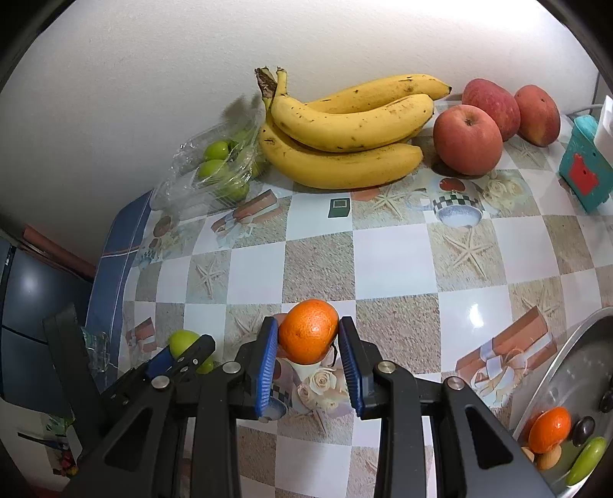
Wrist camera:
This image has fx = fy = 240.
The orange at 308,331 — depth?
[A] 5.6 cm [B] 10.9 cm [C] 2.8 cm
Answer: B
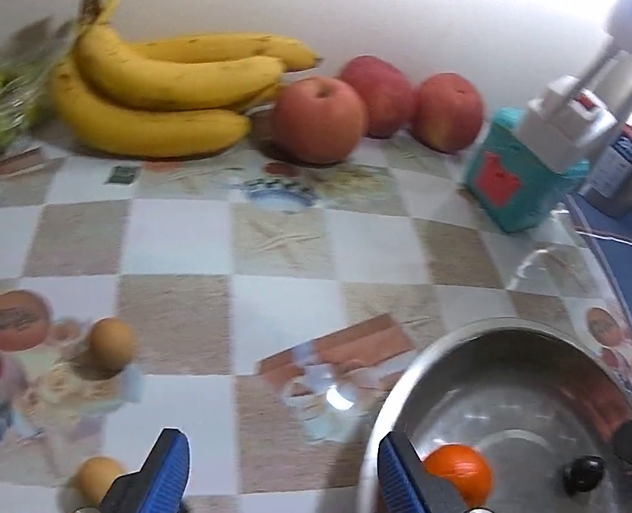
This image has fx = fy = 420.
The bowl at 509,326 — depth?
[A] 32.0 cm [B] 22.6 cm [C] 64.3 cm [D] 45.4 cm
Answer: B
